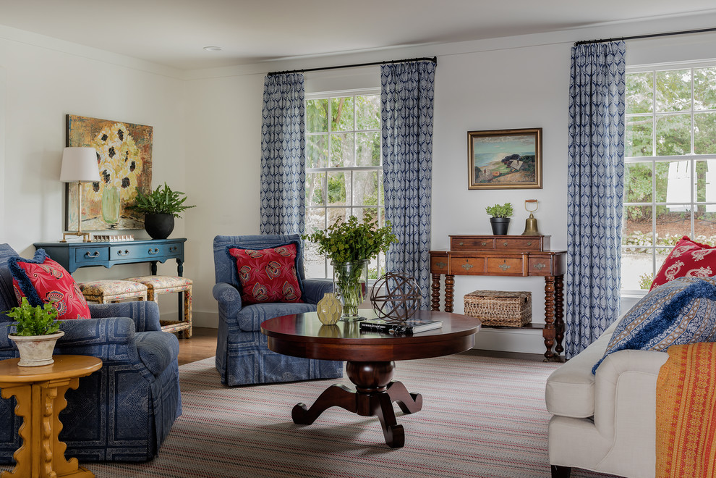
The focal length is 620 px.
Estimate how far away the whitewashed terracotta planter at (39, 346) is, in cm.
252.3
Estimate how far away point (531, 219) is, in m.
5.211
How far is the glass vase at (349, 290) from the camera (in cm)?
340.0
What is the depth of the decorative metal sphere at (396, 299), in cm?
320.9
